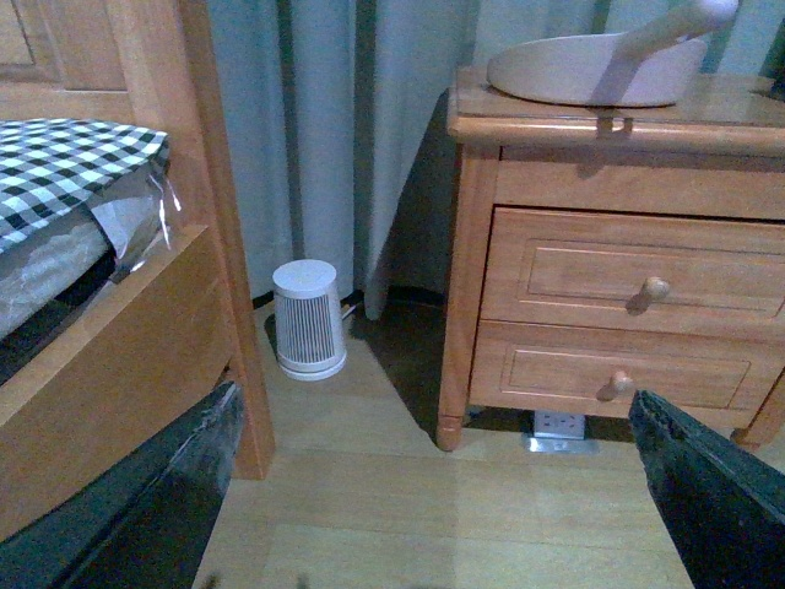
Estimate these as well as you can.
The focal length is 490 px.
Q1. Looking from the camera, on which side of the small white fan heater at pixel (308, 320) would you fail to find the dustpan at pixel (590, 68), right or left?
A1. Left.

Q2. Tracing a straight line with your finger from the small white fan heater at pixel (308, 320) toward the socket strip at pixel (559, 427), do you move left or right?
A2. Right.

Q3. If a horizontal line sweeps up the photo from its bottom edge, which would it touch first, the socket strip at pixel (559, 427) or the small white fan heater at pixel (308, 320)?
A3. The socket strip.

